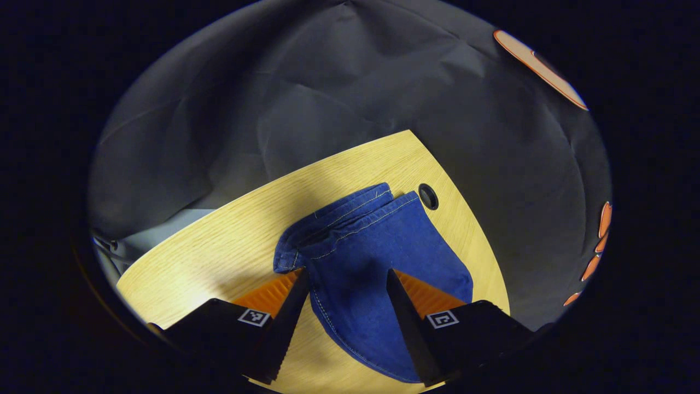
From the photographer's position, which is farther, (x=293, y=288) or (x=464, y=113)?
(x=464, y=113)

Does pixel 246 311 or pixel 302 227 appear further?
pixel 302 227

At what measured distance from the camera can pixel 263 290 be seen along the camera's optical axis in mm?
93

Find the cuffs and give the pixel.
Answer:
[350, 210]

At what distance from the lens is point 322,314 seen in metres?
0.139

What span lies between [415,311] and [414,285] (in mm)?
32

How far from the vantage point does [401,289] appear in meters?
0.101

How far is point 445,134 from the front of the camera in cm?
34.7

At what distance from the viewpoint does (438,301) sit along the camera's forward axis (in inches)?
3.06

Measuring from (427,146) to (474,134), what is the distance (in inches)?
5.36

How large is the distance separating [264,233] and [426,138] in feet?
1.384

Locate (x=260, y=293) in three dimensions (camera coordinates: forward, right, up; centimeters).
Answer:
(8.7, -5.8, -6.9)

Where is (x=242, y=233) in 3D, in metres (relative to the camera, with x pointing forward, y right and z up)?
(0.152, -0.108, -0.038)

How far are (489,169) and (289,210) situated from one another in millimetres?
432

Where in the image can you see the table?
(219, 251)

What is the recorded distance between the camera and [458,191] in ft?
1.343

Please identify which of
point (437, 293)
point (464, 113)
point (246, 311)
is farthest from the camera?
point (464, 113)

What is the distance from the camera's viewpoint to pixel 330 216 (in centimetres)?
19.7

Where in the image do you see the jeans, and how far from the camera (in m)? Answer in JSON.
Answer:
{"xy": [372, 262], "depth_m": 0.194}

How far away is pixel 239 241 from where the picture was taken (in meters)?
0.147
